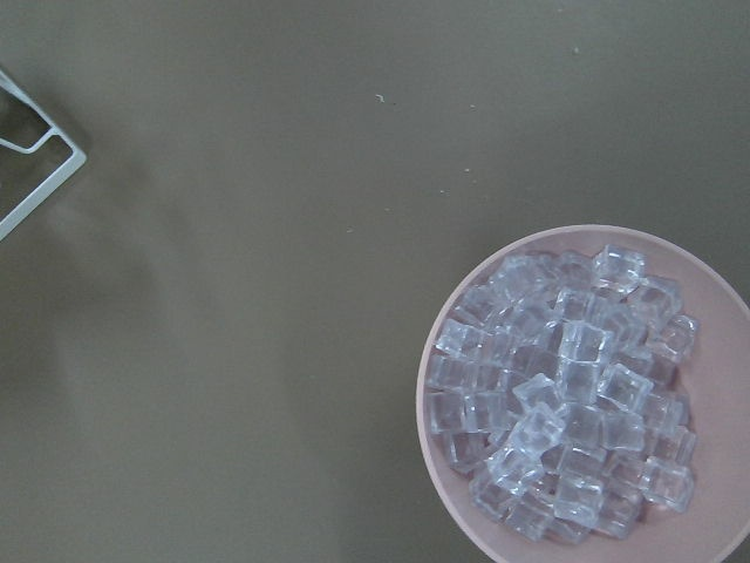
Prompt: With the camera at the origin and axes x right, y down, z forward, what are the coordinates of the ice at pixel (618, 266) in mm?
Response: (156, -12, 351)

